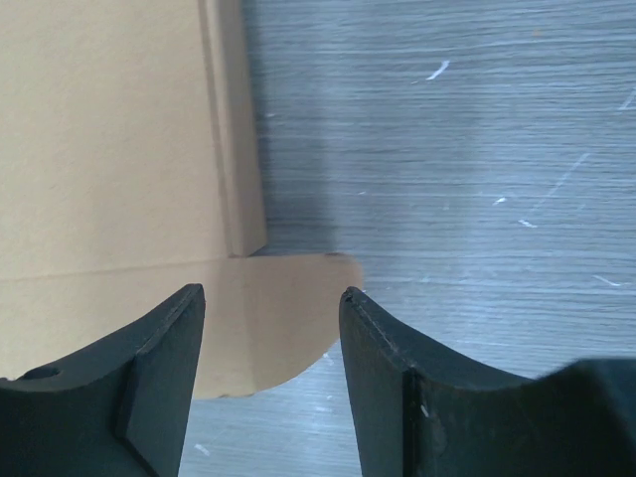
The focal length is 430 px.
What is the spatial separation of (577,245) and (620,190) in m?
0.033

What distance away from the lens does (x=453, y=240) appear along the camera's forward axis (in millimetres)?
231

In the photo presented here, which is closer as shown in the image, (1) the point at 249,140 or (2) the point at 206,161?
(2) the point at 206,161

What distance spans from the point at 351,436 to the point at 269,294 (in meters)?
0.117

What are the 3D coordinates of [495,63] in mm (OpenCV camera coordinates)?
(88, -87, 223)

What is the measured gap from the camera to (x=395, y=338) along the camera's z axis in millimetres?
98

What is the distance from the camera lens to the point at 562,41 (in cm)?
22.0

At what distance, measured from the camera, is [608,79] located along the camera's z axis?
221 millimetres

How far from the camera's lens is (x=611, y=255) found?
0.227 meters

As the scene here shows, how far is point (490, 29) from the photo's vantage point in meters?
0.222

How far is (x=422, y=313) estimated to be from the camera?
235 mm

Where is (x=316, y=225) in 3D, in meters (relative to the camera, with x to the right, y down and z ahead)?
(-0.001, -0.007, 0.234)

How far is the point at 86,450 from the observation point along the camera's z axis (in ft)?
0.189

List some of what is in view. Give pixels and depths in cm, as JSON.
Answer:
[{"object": "box", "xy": [41, 149], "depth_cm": 17.4}]

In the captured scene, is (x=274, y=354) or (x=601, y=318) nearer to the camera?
(x=274, y=354)

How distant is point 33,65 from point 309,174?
137 millimetres

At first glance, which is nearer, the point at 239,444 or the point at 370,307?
the point at 370,307

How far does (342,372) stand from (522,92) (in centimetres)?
17.1
